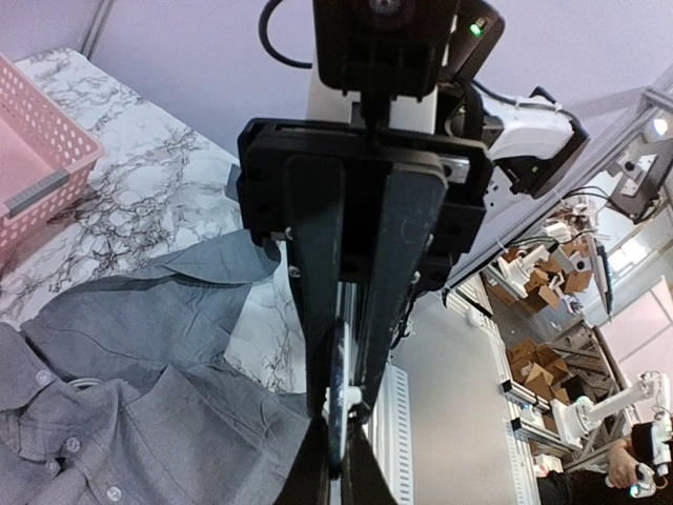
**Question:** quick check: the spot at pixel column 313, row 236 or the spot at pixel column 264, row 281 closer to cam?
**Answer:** It looks like the spot at pixel column 313, row 236 is nearer.

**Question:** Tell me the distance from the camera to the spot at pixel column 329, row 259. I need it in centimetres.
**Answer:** Roughly 10.2 cm.

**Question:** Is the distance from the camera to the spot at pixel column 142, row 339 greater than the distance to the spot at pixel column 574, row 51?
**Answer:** No

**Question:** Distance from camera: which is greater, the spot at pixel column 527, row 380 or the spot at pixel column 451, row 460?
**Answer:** the spot at pixel column 527, row 380

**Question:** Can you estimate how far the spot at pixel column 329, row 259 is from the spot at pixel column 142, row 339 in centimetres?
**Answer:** Looks like 29.9 cm.

